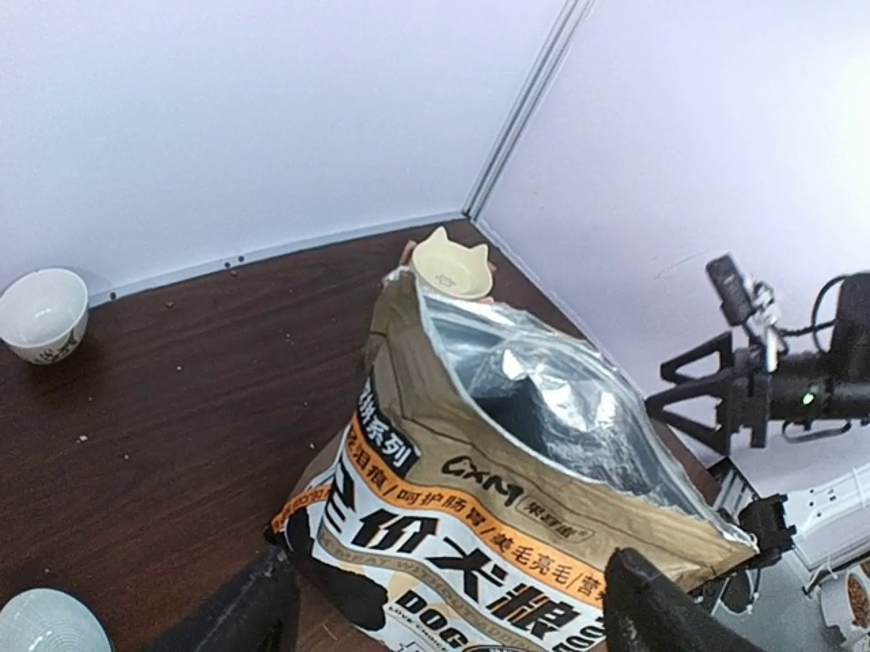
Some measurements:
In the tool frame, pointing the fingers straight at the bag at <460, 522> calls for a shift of 0.2 inches right and 3.4 inches down.
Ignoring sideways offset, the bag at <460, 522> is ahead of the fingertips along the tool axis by 3.8 inches.
